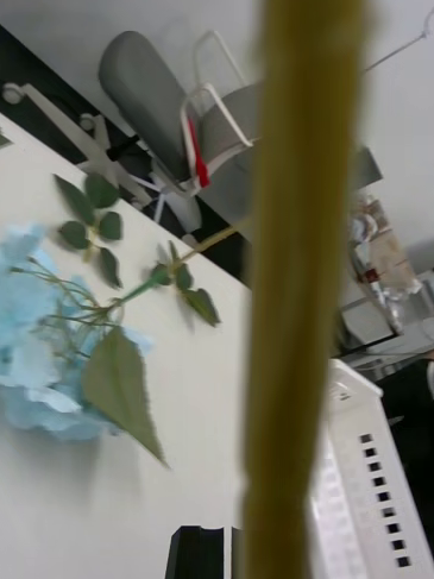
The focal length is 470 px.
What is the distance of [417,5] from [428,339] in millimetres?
2283

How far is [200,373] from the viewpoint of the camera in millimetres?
560

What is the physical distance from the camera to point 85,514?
1.102 ft

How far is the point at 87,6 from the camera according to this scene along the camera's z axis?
1.802 metres

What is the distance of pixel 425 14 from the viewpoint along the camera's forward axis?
2030 millimetres

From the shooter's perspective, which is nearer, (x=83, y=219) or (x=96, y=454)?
(x=96, y=454)

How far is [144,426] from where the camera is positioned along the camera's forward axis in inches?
14.38

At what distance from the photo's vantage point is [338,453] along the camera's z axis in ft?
2.701

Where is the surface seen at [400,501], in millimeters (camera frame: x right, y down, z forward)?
(307, 355, 755)

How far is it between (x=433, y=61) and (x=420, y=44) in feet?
0.446

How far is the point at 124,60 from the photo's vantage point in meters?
1.483

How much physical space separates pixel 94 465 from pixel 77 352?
9.9cm

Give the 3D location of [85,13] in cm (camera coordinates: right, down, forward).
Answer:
(-50.5, -105.8, 182.6)

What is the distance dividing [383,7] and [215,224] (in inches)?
56.02

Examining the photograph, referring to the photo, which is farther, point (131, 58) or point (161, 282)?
point (131, 58)

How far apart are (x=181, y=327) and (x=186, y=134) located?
1.089m

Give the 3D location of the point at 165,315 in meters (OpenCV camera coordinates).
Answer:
(-0.059, 0.031, 0.548)

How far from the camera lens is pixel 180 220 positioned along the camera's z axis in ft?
8.316

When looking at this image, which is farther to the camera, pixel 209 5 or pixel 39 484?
pixel 209 5

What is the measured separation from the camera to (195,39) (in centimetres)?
196.8

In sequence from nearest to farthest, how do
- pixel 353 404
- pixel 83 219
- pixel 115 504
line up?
pixel 115 504 → pixel 83 219 → pixel 353 404

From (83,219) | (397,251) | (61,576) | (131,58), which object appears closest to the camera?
(61,576)

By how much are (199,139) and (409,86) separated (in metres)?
1.267
